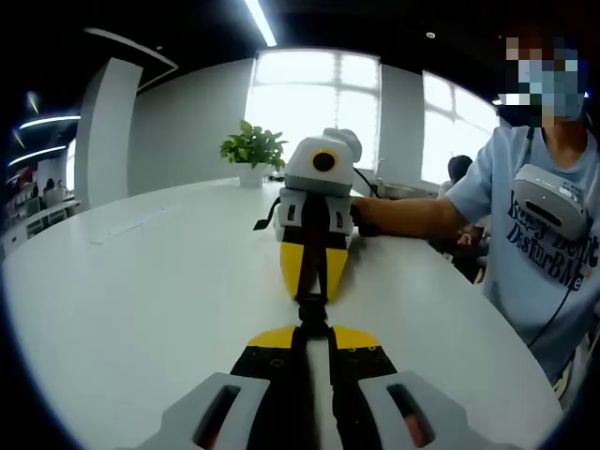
Estimate the camera's range to the spot at 425,116. Roughly is fine. Answer: 182 centimeters.
I want to know how far the spot at 368,350 is from the camera. Roughly is fine. Answer: Its depth is about 8 centimeters.
How much more distant than the spot at 457,305 is the spot at 179,167? Roughly is fine. Answer: My estimate is 194 centimeters.
how far is the spot at 425,116 from the spot at 179,167 in real life
Roughly is fine. Answer: Close to 318 centimeters.
Give the depth of the spot at 151,245 relative to the camera. Roughly is fine. Answer: Roughly 23 centimeters.
